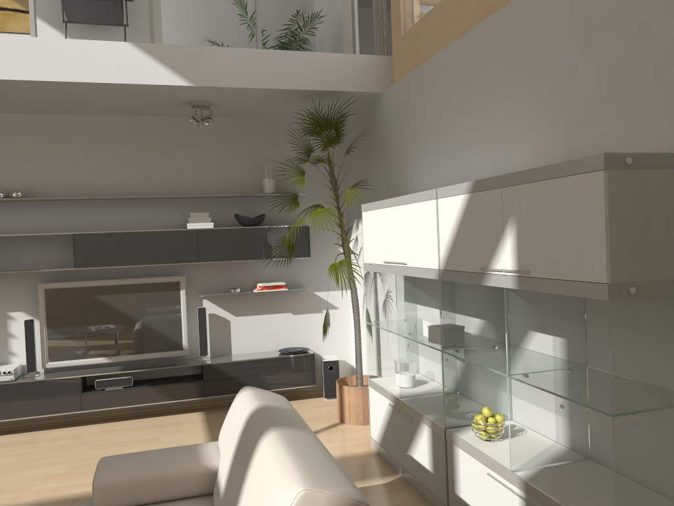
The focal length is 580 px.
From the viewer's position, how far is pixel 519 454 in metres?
2.48

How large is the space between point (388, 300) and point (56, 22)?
12.4ft

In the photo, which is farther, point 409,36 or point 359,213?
point 359,213

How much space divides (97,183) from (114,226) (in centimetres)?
40

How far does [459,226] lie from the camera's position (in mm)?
2809

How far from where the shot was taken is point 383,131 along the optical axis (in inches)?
189

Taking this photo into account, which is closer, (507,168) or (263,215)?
(507,168)

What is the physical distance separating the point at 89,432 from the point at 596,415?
400 cm

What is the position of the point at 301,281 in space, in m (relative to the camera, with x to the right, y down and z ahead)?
(-0.35, 0.28, 5.73)

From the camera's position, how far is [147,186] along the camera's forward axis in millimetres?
5316

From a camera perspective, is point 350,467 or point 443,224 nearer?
point 443,224

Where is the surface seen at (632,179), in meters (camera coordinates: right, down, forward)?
(0.96, -0.24, 1.89)

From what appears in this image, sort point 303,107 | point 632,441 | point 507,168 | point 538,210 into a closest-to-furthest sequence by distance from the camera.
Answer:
point 632,441 → point 538,210 → point 507,168 → point 303,107

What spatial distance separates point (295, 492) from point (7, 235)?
4.12 m

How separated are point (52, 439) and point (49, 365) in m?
0.64

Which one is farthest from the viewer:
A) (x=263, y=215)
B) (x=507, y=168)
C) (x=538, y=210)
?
(x=263, y=215)

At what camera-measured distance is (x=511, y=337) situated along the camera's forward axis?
2.46 meters

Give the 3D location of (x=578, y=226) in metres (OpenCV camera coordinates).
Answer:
(0.83, -0.09, 2.00)

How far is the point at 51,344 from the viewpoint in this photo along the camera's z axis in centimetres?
502

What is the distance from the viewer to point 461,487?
9.55 ft

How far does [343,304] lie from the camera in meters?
5.86

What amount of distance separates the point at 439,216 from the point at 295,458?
1.61 m

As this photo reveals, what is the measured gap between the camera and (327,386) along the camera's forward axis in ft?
18.0
